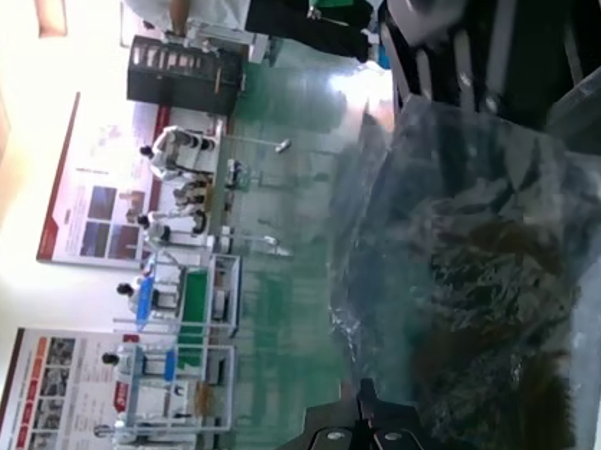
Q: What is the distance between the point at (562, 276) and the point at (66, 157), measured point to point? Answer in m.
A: 7.9
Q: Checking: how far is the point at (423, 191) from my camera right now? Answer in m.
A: 0.2
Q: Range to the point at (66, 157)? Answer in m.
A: 7.4
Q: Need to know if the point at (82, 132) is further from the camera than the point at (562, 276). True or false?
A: true
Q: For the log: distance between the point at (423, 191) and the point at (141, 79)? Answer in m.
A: 7.5
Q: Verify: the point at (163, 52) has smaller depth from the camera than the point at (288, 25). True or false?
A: false
